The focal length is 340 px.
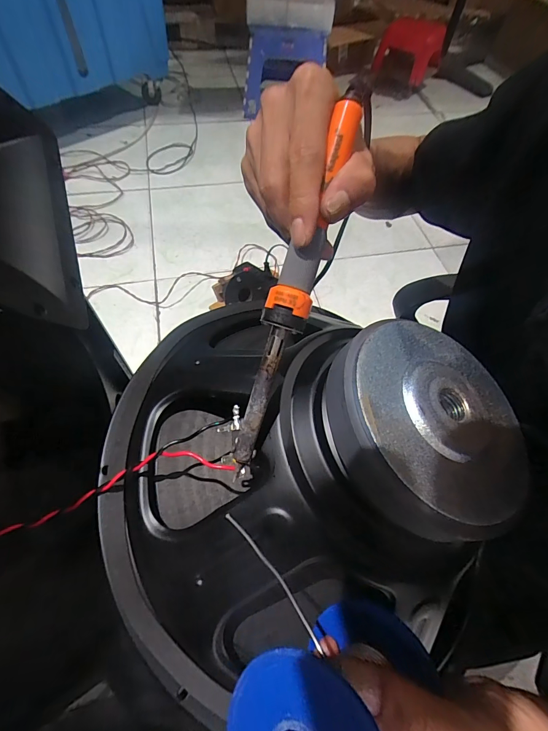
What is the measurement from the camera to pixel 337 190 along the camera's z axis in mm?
177

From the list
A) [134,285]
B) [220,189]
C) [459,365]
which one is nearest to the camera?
[459,365]

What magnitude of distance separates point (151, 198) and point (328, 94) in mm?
1008

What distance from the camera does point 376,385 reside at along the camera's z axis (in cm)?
19.6

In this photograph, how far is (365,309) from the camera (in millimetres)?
884

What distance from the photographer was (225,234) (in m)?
0.965

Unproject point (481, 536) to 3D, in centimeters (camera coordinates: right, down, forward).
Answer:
(10.8, 8.9, 17.9)

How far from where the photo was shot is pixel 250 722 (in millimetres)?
125

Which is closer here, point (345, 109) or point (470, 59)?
point (345, 109)

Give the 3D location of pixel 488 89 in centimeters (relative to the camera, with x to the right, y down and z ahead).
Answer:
(93.3, -120.1, 149.6)

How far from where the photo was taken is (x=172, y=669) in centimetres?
21.0

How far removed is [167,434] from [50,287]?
0.448ft

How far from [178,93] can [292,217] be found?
1614 millimetres

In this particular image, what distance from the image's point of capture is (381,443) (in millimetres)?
178

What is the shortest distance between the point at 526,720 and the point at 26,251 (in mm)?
368

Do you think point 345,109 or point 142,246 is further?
point 142,246

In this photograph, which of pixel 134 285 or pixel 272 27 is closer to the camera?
pixel 134 285

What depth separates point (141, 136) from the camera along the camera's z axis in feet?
3.903

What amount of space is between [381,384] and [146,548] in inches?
7.20

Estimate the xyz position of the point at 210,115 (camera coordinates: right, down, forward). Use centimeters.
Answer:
(-24.9, -98.0, 134.4)

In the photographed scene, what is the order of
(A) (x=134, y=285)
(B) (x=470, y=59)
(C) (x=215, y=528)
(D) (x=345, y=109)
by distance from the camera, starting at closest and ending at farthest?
(D) (x=345, y=109), (C) (x=215, y=528), (A) (x=134, y=285), (B) (x=470, y=59)

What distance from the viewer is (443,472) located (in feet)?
0.604

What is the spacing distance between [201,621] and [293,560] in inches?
2.78
